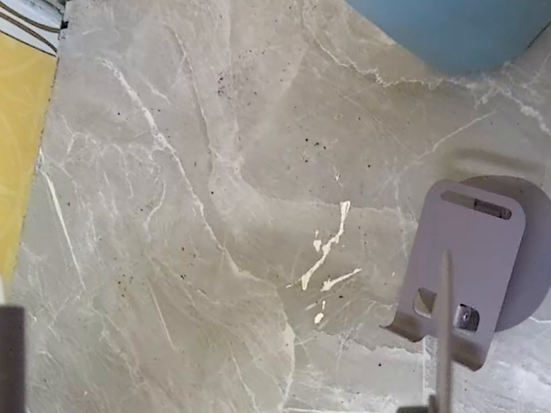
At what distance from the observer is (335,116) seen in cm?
39.8

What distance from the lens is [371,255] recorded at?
34.7 centimetres

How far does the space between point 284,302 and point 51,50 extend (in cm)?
44.8

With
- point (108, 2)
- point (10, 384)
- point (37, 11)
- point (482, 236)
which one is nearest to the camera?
point (10, 384)

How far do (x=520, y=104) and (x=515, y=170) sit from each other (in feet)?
0.120

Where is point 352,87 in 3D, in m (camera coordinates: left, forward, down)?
(-0.056, 0.394, -0.073)

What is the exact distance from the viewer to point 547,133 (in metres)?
0.295

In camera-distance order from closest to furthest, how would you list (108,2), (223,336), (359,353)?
(359,353), (223,336), (108,2)

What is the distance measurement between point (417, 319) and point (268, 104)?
20.6cm

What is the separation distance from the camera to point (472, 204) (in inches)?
11.35

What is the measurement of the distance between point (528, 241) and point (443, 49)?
0.105 metres

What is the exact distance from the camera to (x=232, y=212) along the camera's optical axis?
17.14 inches

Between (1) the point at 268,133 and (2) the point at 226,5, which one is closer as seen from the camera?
(1) the point at 268,133

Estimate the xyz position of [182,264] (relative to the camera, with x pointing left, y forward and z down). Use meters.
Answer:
(0.066, 0.455, 0.044)

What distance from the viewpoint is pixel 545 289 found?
270 millimetres

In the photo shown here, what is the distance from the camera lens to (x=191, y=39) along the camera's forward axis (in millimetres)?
523

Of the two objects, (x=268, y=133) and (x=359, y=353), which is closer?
(x=359, y=353)

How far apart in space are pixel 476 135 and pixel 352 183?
8.5 cm

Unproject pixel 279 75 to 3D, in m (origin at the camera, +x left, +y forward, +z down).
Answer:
(-0.009, 0.443, -0.086)

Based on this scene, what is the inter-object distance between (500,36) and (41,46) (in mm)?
530

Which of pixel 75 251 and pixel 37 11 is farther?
pixel 37 11

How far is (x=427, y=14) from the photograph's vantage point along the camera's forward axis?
27.5cm

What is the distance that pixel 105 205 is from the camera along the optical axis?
0.541m
